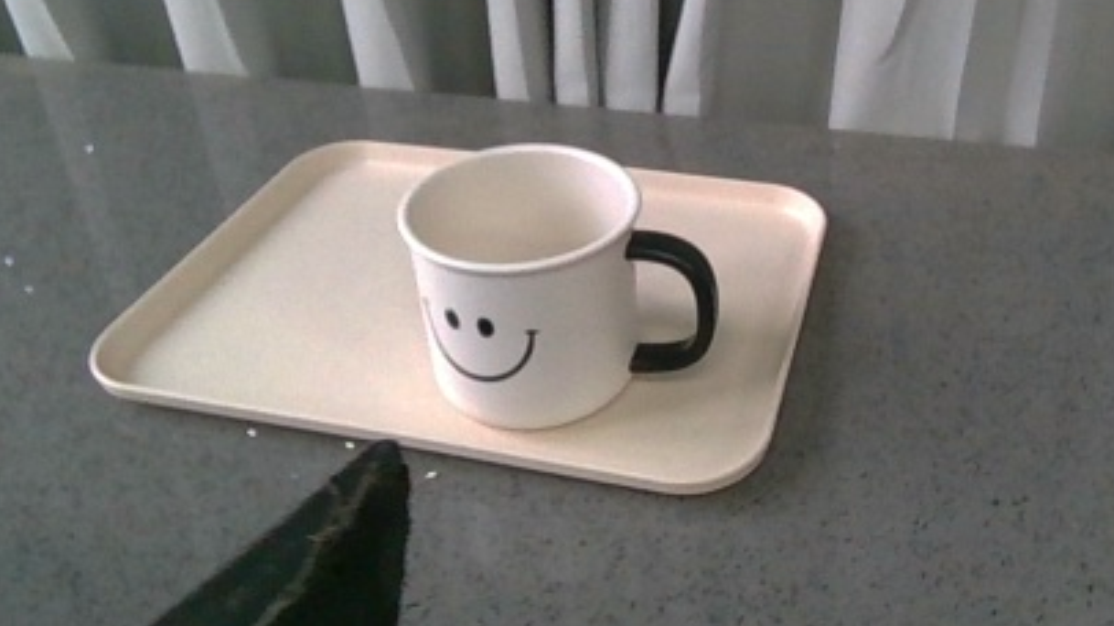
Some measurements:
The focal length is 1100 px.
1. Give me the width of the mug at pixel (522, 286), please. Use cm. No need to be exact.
11 centimetres, roughly.
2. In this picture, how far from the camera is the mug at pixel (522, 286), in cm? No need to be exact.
Maybe 39 centimetres.
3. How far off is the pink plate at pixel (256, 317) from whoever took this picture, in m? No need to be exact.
About 0.51 metres from the camera.
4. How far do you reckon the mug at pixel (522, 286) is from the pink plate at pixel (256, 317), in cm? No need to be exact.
About 19 centimetres apart.
